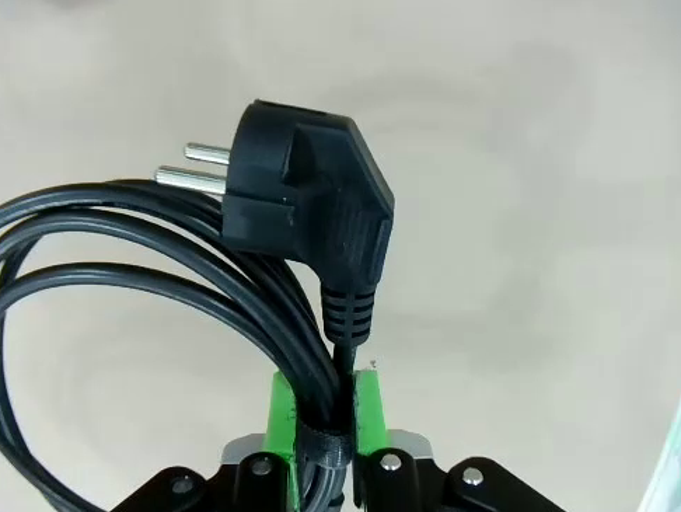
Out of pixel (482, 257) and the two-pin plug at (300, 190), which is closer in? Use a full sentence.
For pixel (482, 257) versus the two-pin plug at (300, 190), closer to the camera is the two-pin plug at (300, 190).
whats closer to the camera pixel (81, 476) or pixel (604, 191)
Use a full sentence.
For pixel (81, 476) versus pixel (604, 191), closer to the camera is pixel (604, 191).
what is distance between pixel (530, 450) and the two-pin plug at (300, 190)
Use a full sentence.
Taking depth into account, pixel (530, 450) and the two-pin plug at (300, 190) are 0.276 meters apart.
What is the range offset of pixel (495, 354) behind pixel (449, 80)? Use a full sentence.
Along the optical axis, pixel (495, 354) lies beyond pixel (449, 80) by 0.047 meters.
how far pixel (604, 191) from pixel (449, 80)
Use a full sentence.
The real-world distance between pixel (604, 191) and pixel (449, 80) is approximately 0.102 meters.
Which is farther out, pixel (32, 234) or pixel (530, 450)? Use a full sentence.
Of the pair pixel (32, 234) and pixel (530, 450), the one farther out is pixel (530, 450).
